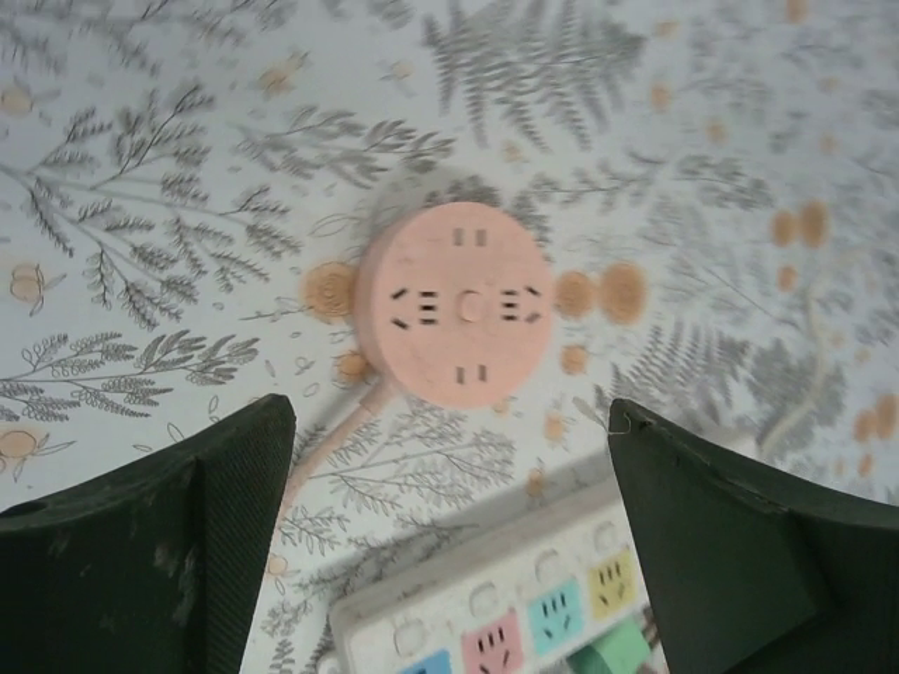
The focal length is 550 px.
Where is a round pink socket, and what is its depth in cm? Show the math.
Pixel: (454, 284)
Edge pixels: (453, 204), (453, 406)
Size in the image = 406 - 204 = 202 px
Physical size: about 9.7 cm
Depth = focal length * physical size / size in the image = 550 * 9.7 / 202 = 26.4 cm
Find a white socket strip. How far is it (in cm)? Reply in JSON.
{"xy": [526, 593], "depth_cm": 29.3}
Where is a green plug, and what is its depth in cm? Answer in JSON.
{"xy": [620, 652], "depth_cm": 33.4}
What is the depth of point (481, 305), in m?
0.27
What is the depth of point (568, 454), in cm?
33.9
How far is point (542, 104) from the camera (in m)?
0.32
